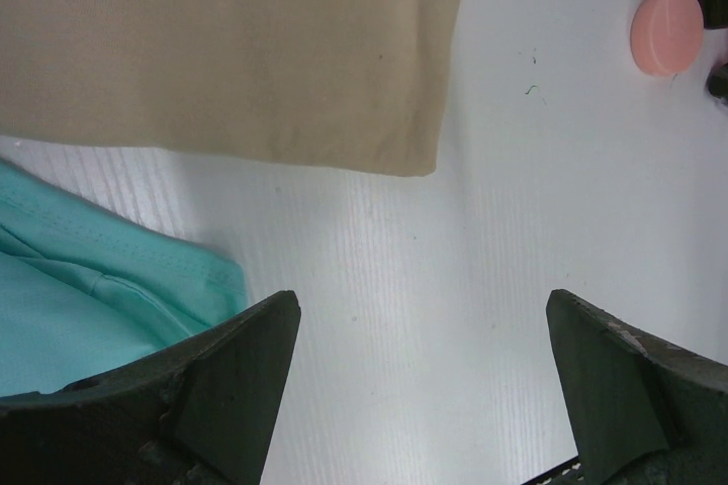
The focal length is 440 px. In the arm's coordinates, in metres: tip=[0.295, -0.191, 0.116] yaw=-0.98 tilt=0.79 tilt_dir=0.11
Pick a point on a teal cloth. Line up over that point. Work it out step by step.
Teal cloth: at (109, 290)
Going straight down, the gripper lands at: (342, 242)
Gap right in the image ≈ -0.108 m
Gap up in the image ≈ -0.011 m
Image right, in the arm's axes = (cos(yaw), sin(yaw)) = (cos(-0.98), sin(-0.98)) = (0.557, -0.830)
Image up, in the arm's axes = (-sin(yaw), cos(yaw)) = (0.830, 0.557)
Move = gap right × image right + gap up × image up = -0.108 × (0.557, -0.830) + (-0.011) × (0.830, 0.557) = (-0.069, 0.084) m
Goal = tip + move = (0.295, -0.191) + (-0.069, 0.084) = (0.226, -0.107) m
Distance to move = √((-0.069)² + 0.084²) = 0.109 m
Already lined up (within 0.02 m)? 0.109 ≥ 0.02, so no
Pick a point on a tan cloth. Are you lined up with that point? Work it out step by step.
Tan cloth: at (290, 81)
Going straight down, the gripper lands at: (342, 242)
Gap right in the image ≈ -0.026 m
Gap up in the image ≈ 0.081 m
Image right, in the arm's axes = (cos(yaw), sin(yaw)) = (cos(-0.98), sin(-0.98)) = (0.557, -0.830)
Image up, in the arm's axes = (-sin(yaw), cos(yaw)) = (0.830, 0.557)
Move = gap right × image right + gap up × image up = -0.026 × (0.557, -0.830) + 0.081 × (0.830, 0.557) = (0.053, 0.067) m
Goal = tip + move = (0.295, -0.191) + (0.053, 0.067) = (0.348, -0.124) m
Distance to move = √(0.053² + 0.067²) = 0.085 m
Lined up (within 0.02 m)? 0.085 ≥ 0.02, so no
